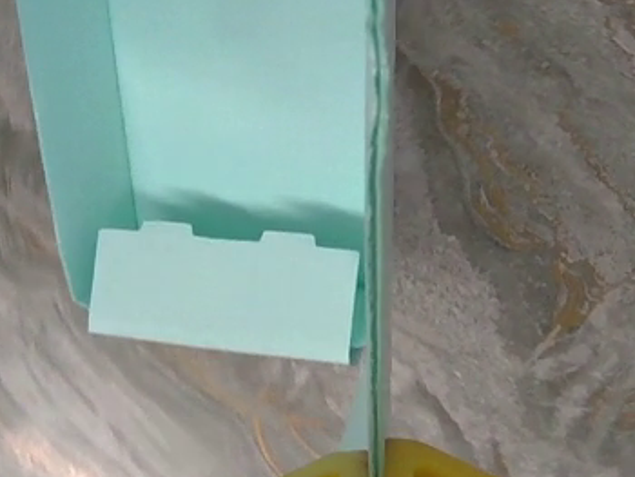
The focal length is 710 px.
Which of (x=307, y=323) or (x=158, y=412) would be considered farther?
(x=158, y=412)

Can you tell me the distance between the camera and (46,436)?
335mm

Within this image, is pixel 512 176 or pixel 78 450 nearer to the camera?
pixel 512 176

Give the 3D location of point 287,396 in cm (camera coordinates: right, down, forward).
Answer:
(-1.3, 7.0, 31.7)

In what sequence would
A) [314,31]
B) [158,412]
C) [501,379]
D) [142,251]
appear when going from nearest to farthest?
[314,31] < [142,251] < [501,379] < [158,412]

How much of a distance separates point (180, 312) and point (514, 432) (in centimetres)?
15.1

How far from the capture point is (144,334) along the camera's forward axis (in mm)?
254

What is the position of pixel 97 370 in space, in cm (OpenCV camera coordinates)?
(-10.0, 6.0, 33.3)

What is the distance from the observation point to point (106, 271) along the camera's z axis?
10.16 inches

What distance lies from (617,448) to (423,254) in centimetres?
11.5

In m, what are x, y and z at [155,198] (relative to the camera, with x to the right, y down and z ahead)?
(-0.062, -0.016, 0.277)

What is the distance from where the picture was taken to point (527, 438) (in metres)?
0.30

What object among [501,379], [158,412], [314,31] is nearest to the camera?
[314,31]

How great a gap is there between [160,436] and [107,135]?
14.2cm

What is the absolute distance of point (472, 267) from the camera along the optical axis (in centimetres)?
30.6

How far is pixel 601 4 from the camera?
30.3cm

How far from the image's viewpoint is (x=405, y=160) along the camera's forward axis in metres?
0.32

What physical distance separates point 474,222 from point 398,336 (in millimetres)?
60

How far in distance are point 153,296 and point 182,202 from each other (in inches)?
1.58

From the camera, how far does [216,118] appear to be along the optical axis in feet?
0.84

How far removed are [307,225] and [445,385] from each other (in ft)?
0.32

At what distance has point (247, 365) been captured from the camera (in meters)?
0.32

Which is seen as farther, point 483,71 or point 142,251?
point 483,71
